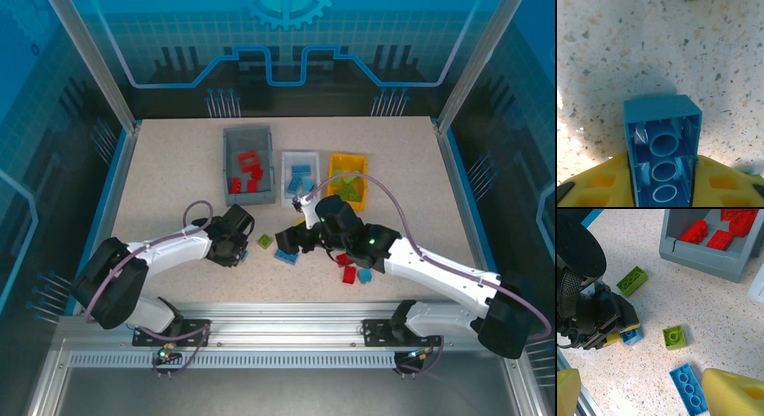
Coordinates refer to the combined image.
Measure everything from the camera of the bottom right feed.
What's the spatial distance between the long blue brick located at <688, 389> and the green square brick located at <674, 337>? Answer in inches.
3.2 inches
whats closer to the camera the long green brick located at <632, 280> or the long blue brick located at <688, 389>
The long blue brick
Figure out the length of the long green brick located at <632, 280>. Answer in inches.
2.5 inches
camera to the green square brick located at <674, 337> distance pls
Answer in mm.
278 millimeters
